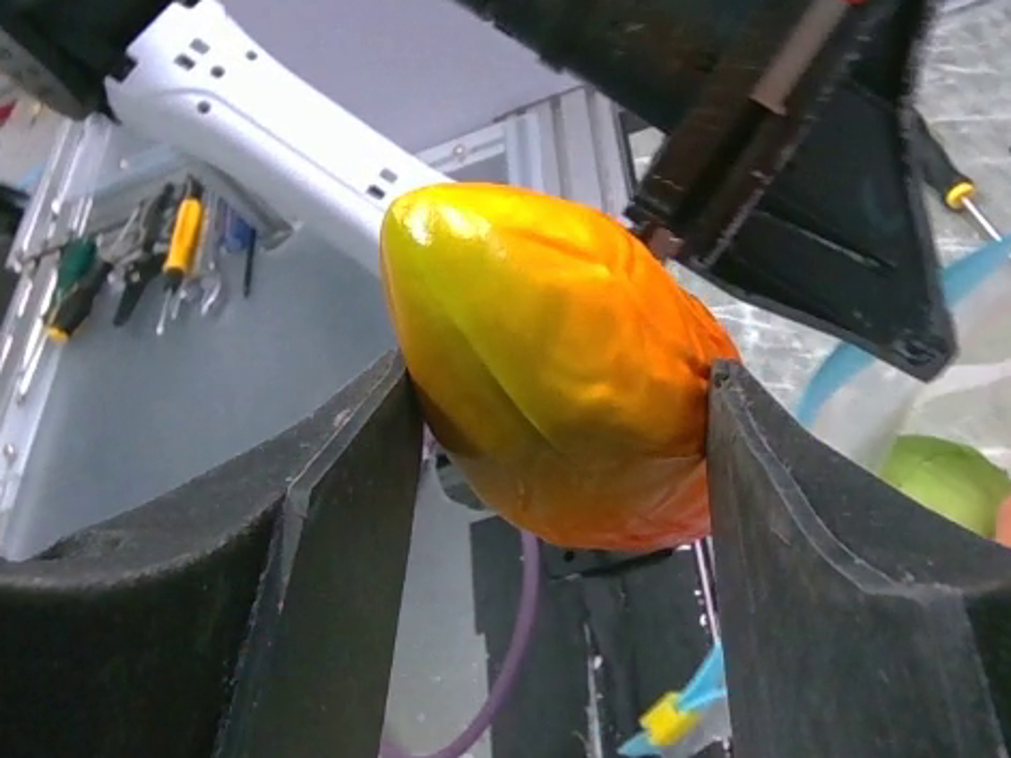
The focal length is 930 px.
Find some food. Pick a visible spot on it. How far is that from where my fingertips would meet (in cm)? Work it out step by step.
Where the fingertips would meet: pixel (564, 377), depth ≈ 14.9 cm
Food: pixel (561, 348), depth ≈ 12.6 cm
Forward = object depth − fingertip depth = 12.6 − 14.9 = -2.3 cm
Right of the fingertips ≈ 0.0 cm
Down from the fingertips ≈ -0.7 cm
Distance = √(forward² + right² + down²) = √((-2.3)² + 0.0² + (-0.7)²) = 2.4 cm
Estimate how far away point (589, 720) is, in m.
0.45
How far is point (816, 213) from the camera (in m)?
0.24
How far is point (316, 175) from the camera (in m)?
0.43
